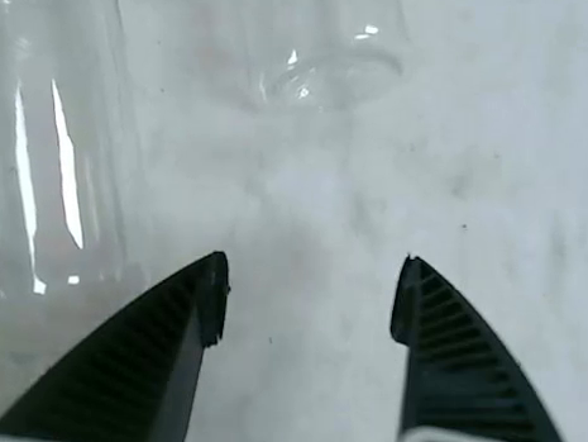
Which sits closer to the camera, the point at column 85, row 307 or the point at column 170, row 5, in this frame?
=> point at column 85, row 307
How much distance separates the camera from the point at column 215, row 376? Measure in mm. Roughly is fine. Just the number.
=> 149
How far does the camera sit from the point at column 321, row 46? Measure in mm. Roughly is fine. Just the number.
=> 176
